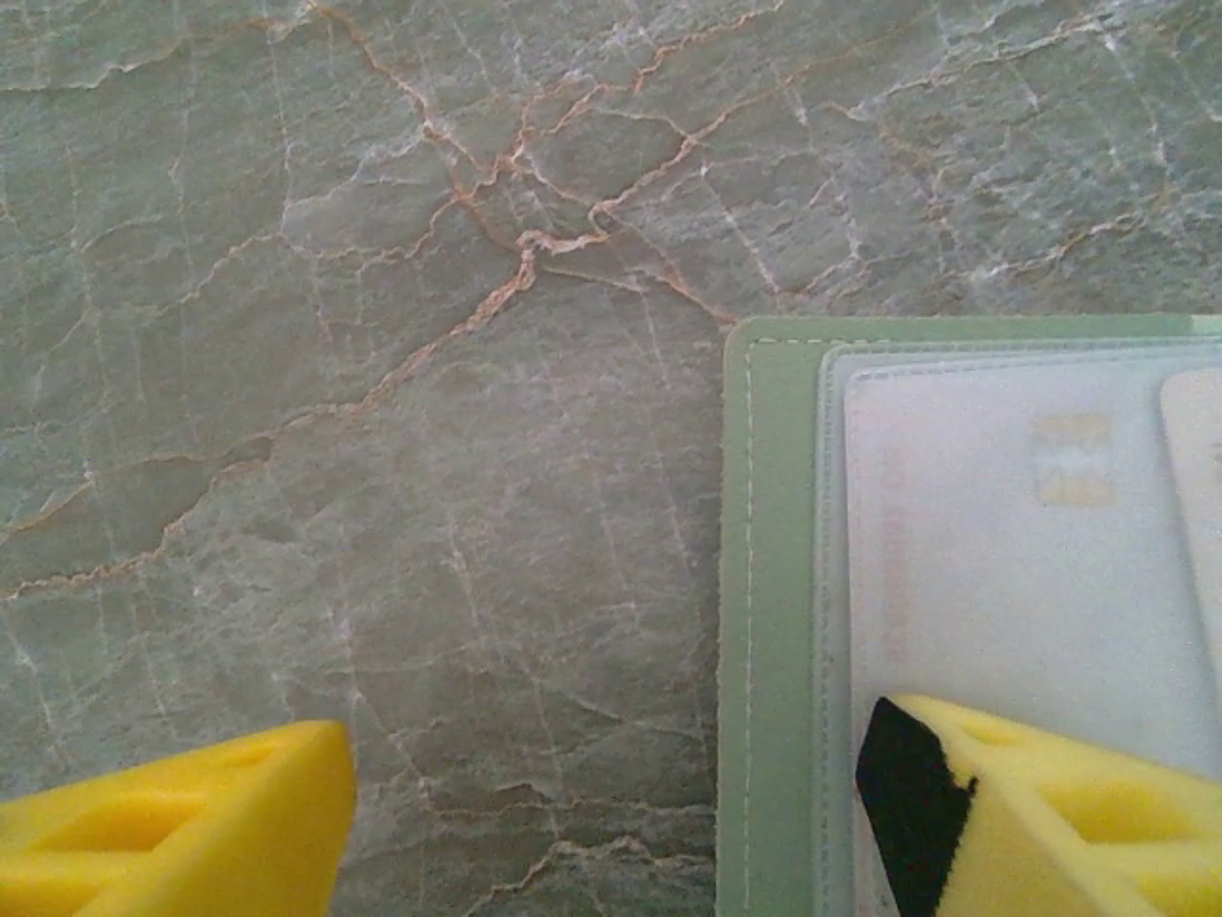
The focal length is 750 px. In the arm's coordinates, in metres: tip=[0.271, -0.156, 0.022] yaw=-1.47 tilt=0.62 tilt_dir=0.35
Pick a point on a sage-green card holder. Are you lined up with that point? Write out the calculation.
Sage-green card holder: pixel (791, 367)
Spot straight below the gripper: (629, 716)
Error right in the picture ≈ 0.025 m
Error up in the picture ≈ 0.050 m
Picture right, in the arm's axes = (cos(yaw), sin(yaw)) = (cos(-1.47), sin(-1.47)) = (0.101, -0.995)
Picture up, in the arm's axes = (-sin(yaw), cos(yaw)) = (0.995, 0.101)
Move = error right × picture right + error up × picture up = 0.025 × (0.101, -0.995) + 0.050 × (0.995, 0.101) = (0.052, -0.020) m
Target = tip + move = (0.271, -0.156) + (0.052, -0.020) = (0.323, -0.176) m
Distance to move = √(0.052² + (-0.020)²) = 0.056 m
Lined up (within 0.02 m)? 0.056 ≥ 0.02, so no
